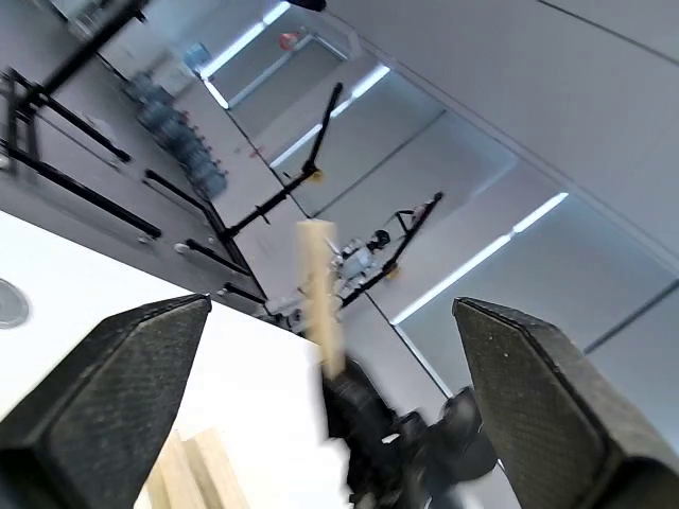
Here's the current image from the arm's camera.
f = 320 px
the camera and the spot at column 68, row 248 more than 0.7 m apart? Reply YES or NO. NO
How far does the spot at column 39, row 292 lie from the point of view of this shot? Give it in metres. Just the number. 0.319
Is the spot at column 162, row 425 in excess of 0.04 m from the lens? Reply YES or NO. YES
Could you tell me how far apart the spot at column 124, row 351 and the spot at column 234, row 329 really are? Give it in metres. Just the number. 0.587
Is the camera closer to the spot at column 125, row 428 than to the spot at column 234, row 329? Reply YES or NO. YES
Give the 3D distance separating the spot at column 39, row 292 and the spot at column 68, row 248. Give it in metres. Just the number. 0.095
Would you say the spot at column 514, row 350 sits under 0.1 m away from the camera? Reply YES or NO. YES
